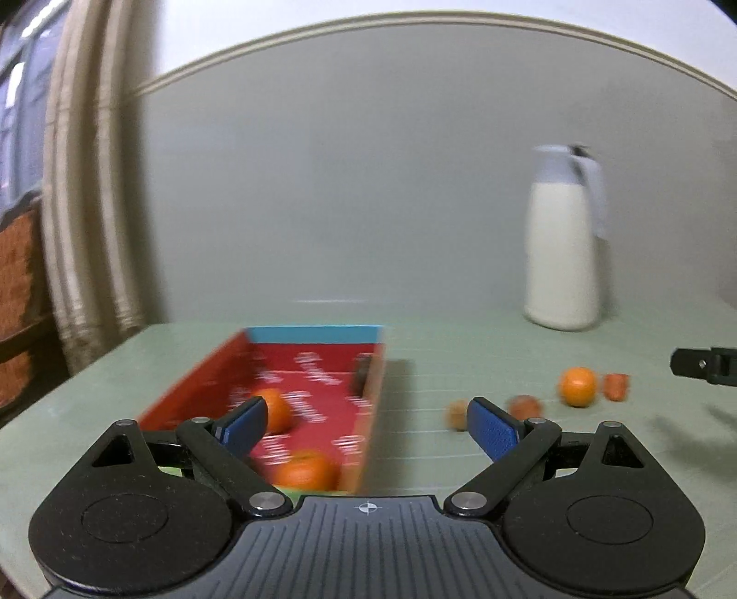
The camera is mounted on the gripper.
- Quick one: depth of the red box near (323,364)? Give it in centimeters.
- 38.9 centimeters
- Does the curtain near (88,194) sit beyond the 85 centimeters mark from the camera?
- no
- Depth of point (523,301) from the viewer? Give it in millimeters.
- 566 millimeters
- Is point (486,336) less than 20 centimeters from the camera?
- no
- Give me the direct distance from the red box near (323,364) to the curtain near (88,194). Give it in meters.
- 0.635 meters
